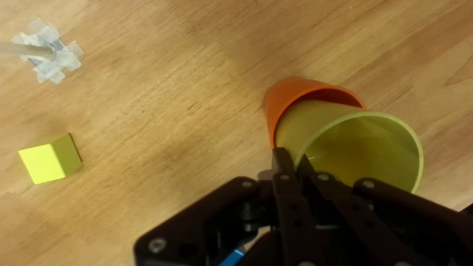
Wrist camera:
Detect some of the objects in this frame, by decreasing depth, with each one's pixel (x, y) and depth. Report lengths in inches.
- yellow cube: [56, 157]; 9.6 in
- white stick: [47, 52]; 9.1 in

